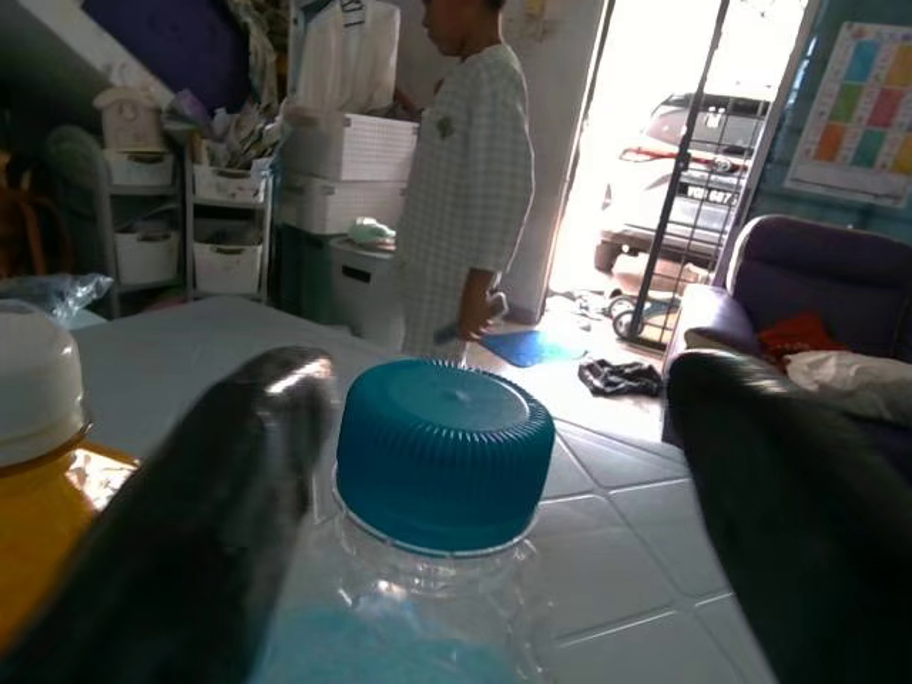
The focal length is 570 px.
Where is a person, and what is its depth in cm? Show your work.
Position in the image: (465, 184)
Edges: (411, 172), (534, 186)
Size in pixels = √((534 − 411)² + (186 − 172)²) = 124 px
Real size ≈ 24.2 cm
Depth = focal length × real size / size in pixels = 570 × 24.2 / 124 = 111.2 cm
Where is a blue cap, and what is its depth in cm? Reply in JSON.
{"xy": [443, 449], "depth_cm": 7.9}
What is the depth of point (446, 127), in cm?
103.5
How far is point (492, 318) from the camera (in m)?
1.104
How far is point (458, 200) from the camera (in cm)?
105.2
